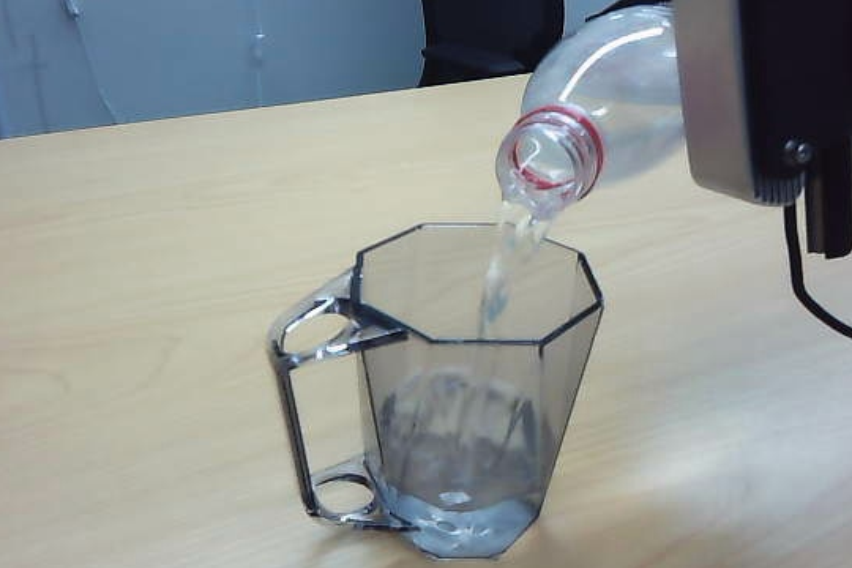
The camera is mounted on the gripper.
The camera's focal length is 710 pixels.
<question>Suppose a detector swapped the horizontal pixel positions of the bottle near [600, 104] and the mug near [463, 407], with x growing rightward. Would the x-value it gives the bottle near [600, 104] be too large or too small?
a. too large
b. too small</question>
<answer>b.</answer>
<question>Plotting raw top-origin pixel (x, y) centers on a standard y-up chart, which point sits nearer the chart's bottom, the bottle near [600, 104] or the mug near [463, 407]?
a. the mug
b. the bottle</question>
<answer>b.</answer>
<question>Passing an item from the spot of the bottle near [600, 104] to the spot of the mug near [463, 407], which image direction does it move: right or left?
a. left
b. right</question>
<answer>a.</answer>
